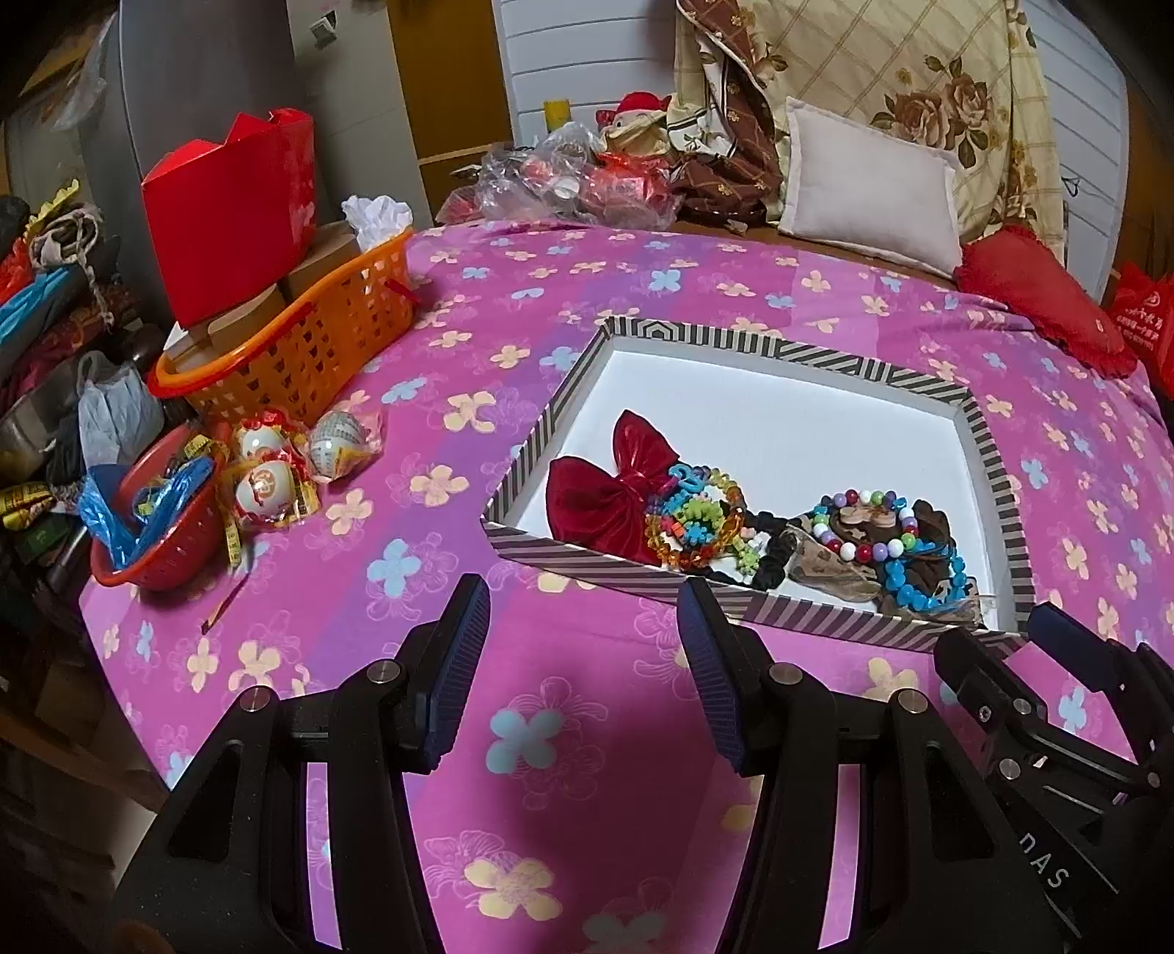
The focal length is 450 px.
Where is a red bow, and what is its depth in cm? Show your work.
Position in the image: (593, 508)
Opposite edges: (549, 471), (662, 491)
Size in pixels = √((662 - 549)² + (491 - 471)²) = 115 px
Actual size ≈ 6.7 cm
Distance = focal length × actual size / size in pixels = 450 × 6.7 / 115 = 26.2 cm
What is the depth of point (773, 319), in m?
0.42
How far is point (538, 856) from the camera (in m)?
0.15
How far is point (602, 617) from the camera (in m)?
0.23
